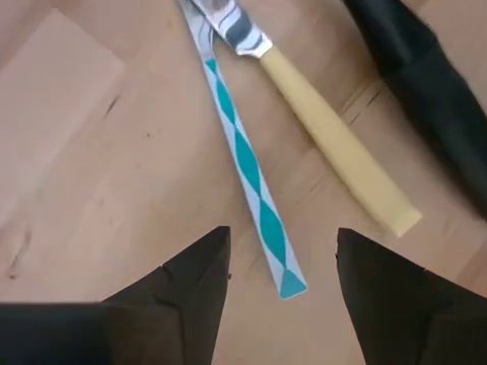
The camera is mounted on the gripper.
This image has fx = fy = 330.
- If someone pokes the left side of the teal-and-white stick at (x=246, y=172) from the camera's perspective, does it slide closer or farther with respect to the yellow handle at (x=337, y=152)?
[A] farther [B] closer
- B
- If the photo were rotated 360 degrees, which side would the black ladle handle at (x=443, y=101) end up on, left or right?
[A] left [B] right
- B
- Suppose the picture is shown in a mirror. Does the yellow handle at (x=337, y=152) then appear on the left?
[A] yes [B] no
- A
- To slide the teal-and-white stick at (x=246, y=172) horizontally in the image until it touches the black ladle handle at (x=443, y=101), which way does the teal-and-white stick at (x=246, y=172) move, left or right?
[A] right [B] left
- A
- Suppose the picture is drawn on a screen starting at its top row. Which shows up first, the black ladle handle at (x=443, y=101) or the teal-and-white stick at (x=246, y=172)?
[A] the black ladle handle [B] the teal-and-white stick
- A
